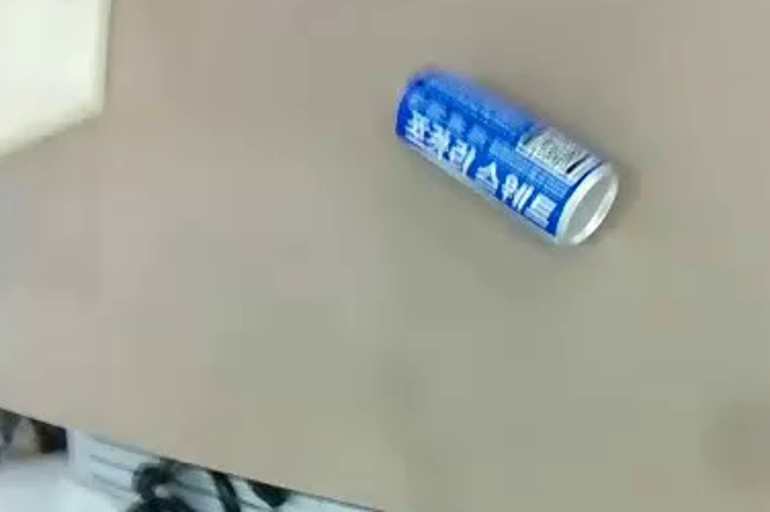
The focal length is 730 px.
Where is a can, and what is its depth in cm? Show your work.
Location: (463, 128)
Endpoints: (403, 91), (604, 216)
Apparent span = sqrt((604 - 403)^2 + (216 - 91)^2) = 237 px
Physical span: about 14.0 cm
Distance = focal length * physical span / apparent span = 730 * 14.0 / 237 = 43.1 cm
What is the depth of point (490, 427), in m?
0.47
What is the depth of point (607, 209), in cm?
40.8
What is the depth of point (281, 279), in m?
0.55
